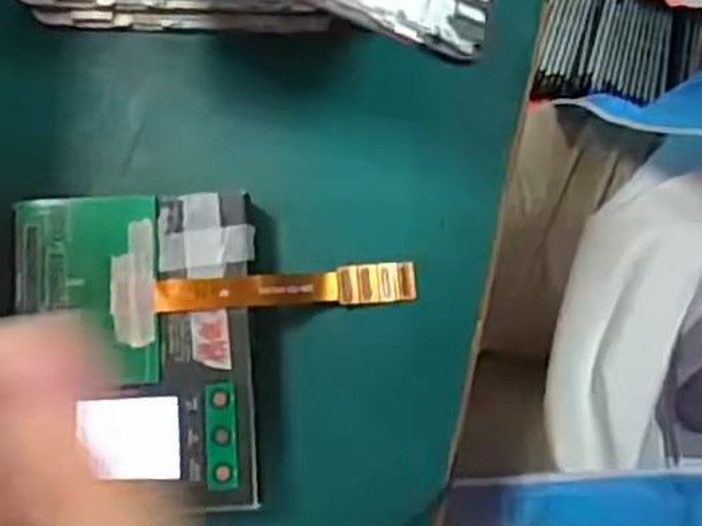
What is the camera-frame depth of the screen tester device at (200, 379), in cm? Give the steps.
Opposite edges: (15, 299), (416, 299)
Actual span across the line of sight: about 16.5 cm
Apparent span = 416 - 15 = 401 px
Focal length: about 860 px
Depth = focal length * actual span / apparent span = 860 * 16.5 / 401 = 35.4 cm
